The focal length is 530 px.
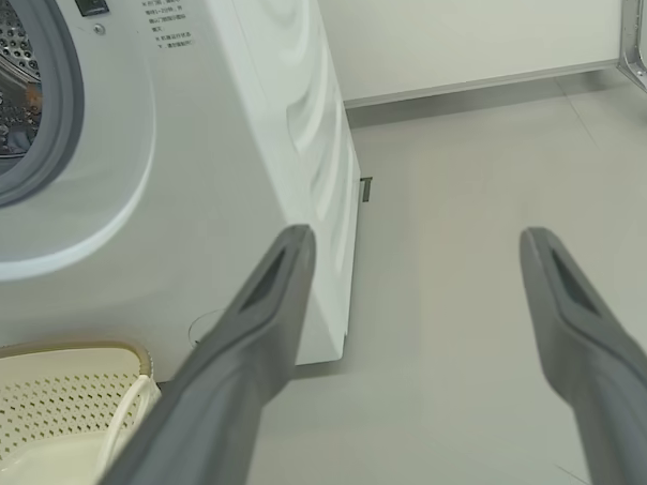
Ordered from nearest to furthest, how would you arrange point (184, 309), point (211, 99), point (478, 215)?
point (211, 99) → point (184, 309) → point (478, 215)

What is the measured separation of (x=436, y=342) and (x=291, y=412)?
185 millimetres

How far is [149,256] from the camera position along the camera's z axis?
53.4cm

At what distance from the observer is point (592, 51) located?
0.951m

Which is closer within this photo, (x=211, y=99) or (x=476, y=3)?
(x=211, y=99)

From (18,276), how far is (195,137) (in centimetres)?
25.3

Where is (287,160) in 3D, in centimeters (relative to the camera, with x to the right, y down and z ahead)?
(-3.5, -8.0, 51.6)

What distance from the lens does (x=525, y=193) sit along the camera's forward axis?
816 mm

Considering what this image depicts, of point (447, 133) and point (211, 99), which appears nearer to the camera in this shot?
point (211, 99)

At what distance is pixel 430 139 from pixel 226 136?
65.3 cm

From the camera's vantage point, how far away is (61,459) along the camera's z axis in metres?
0.652

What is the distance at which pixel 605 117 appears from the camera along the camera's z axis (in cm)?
93.1

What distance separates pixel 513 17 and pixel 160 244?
0.766 metres

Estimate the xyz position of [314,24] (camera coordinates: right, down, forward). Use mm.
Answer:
(-14, -300, 708)

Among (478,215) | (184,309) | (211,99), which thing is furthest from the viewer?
(478,215)

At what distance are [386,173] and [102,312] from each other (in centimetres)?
53.4

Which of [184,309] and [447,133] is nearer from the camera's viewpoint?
[184,309]

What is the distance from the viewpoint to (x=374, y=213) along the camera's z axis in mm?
871

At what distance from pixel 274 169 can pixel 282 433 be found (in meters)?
0.301

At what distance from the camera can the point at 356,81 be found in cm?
101.6

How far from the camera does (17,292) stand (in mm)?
581

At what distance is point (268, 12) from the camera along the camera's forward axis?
1.646 ft

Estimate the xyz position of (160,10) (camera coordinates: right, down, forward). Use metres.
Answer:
(-0.116, -0.166, 0.378)
